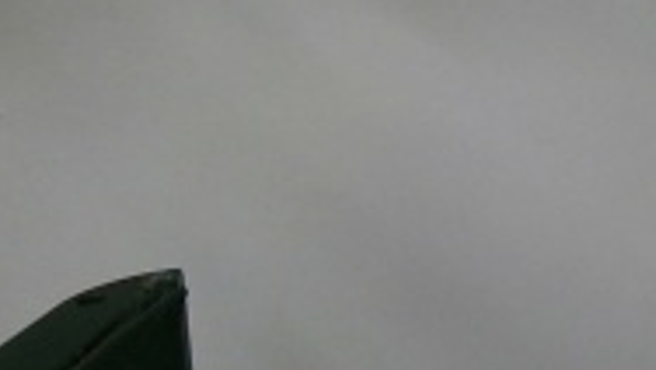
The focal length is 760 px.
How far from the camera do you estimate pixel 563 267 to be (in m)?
0.151

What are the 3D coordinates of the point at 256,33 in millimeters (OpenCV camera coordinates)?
(-18, -40, 213)

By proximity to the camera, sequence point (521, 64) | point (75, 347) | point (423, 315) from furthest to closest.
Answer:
point (521, 64) → point (423, 315) → point (75, 347)

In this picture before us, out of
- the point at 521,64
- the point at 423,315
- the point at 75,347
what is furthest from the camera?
the point at 521,64

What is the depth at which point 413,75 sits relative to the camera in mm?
195

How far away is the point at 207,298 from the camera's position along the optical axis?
0.158m

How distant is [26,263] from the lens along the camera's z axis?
17.0cm

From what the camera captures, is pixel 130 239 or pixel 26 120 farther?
pixel 26 120

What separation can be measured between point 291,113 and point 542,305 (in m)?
0.079

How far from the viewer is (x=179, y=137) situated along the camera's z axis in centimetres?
19.0

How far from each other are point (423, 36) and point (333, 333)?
0.302 ft

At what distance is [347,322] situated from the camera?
14.9 centimetres

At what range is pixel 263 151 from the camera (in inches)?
7.23

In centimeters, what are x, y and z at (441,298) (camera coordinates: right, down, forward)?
(2.3, 2.3, 15.0)

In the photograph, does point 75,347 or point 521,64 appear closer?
point 75,347

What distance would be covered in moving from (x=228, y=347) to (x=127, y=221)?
0.041 m

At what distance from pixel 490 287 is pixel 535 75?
0.218ft

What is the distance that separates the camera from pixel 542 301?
0.146 meters

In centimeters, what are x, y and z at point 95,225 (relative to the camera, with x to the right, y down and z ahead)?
(-4.8, 0.9, 17.5)

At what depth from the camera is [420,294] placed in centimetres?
15.2

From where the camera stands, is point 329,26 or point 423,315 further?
point 329,26
